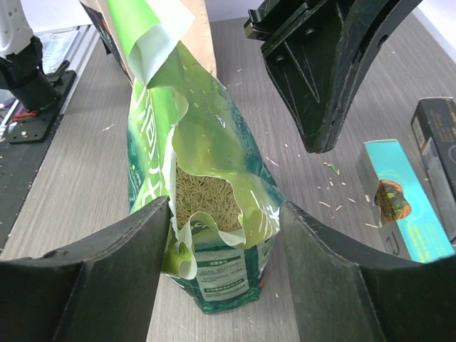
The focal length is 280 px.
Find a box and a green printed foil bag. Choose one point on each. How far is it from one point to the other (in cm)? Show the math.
Box: at (412, 233), depth: about 26.9 cm
Green printed foil bag: at (197, 135), depth: about 17.6 cm
Offset in the image plane: about 21.5 cm
Depth offset = 26.9 - 17.6 = 9.3 cm
Total distance = sqrt(offset in the image plane^2 + depth offset^2) = sqrt(21.5^2 + 9.3^2) = 23.4 cm
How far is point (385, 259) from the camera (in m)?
0.071
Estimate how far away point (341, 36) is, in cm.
15.9
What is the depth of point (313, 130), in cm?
20.0
